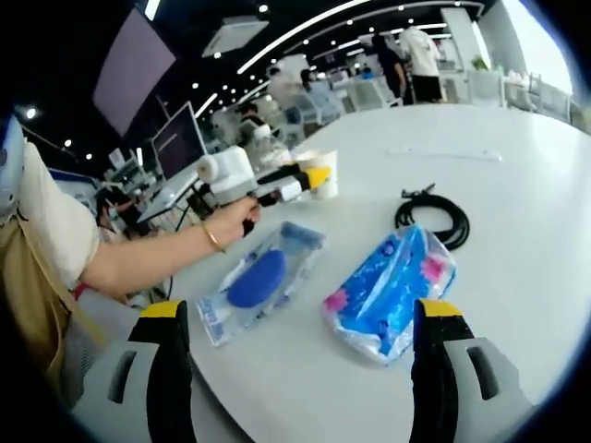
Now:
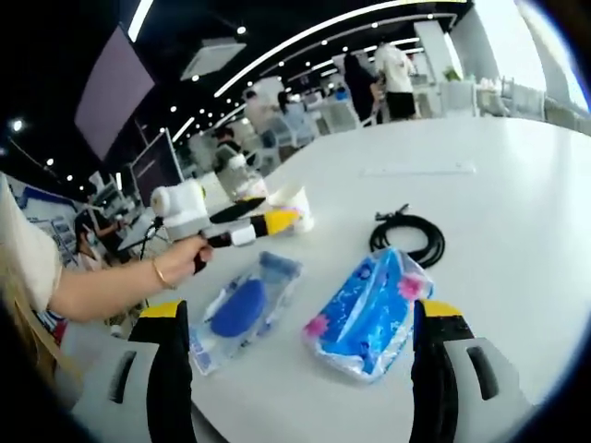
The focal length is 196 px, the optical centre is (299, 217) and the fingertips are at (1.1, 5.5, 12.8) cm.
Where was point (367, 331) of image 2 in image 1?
[387, 310]
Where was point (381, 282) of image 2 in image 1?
[405, 260]
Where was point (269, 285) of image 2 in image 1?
[289, 256]
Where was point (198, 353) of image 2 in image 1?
[211, 324]
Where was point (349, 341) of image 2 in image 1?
[368, 319]
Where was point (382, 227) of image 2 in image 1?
[408, 205]
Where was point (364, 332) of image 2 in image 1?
[384, 311]
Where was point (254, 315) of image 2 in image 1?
[272, 286]
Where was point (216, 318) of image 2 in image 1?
[233, 289]
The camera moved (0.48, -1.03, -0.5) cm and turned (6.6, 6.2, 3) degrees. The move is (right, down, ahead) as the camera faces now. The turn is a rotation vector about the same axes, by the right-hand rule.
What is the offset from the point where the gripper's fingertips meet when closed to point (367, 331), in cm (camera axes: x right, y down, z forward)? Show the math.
Match in image 1: (387, 310)
Lens distortion: too large to triangulate
Estimated depth ≈ 15.6 cm
Right of the camera ≈ 6.5 cm
Down from the camera ≈ 10.8 cm
Offset = (right, down, depth) - fingertips = (6.5, 10.8, 15.6) - (1.1, 5.5, 12.8) = (5.4, 5.3, 2.8) cm
Would the fingertips close on that exact spot? no
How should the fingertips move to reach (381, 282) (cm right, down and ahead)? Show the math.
Match in image 1: (405, 260)
Lens distortion: too large to triangulate
Estimated depth ≈ 18.7 cm
Right of the camera ≈ 8.7 cm
Down from the camera ≈ 6.9 cm
Offset = (right, down, depth) - fingertips = (8.7, 6.9, 18.7) - (1.1, 5.5, 12.8) = (7.6, 1.4, 5.9) cm
Would the fingertips close on that exact spot? no
